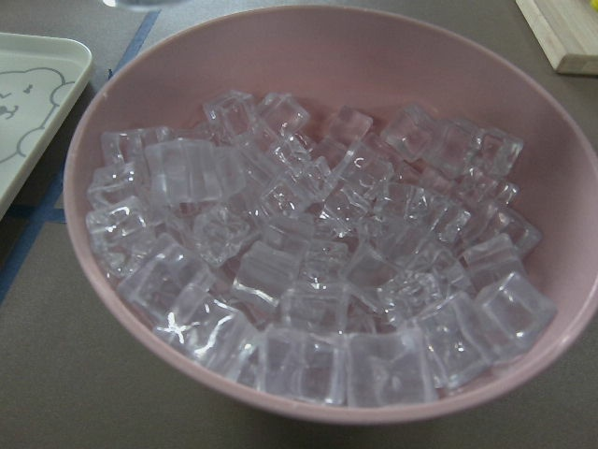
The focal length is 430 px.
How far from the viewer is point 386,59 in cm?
23.0

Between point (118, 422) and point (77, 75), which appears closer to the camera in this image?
point (118, 422)

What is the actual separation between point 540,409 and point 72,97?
33.9cm

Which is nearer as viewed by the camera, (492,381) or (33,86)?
(492,381)

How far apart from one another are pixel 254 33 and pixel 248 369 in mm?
164

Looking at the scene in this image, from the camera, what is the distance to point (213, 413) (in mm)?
196

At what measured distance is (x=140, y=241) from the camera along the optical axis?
0.156 meters

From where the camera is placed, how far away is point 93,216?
0.151 meters

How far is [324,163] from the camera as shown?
20.8cm

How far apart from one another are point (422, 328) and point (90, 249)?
117 millimetres

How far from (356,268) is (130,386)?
0.386ft

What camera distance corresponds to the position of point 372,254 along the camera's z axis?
0.191 meters

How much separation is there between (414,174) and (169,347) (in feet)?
0.481

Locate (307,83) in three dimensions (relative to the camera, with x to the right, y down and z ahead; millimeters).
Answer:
(5, -78, 237)

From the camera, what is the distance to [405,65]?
22.9cm

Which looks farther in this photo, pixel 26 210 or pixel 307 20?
pixel 26 210

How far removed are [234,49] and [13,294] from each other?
0.169 metres

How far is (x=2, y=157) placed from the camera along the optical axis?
0.277m

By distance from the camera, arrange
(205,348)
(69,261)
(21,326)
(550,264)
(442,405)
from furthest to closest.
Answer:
1. (69,261)
2. (21,326)
3. (550,264)
4. (205,348)
5. (442,405)

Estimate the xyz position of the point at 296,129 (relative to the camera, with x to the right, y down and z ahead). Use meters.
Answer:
(-0.001, -0.050, 0.224)

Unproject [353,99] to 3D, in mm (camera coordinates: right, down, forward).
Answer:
(30, -71, 241)

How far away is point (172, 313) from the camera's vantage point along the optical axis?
14.2cm

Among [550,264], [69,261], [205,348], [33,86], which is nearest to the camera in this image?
[205,348]
